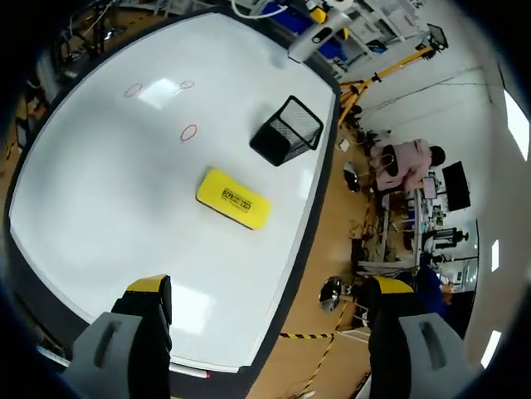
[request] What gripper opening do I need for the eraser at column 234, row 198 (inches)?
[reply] 2.1
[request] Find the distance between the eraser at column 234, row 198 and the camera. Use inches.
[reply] 9.7
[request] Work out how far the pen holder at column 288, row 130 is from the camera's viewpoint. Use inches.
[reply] 9.1
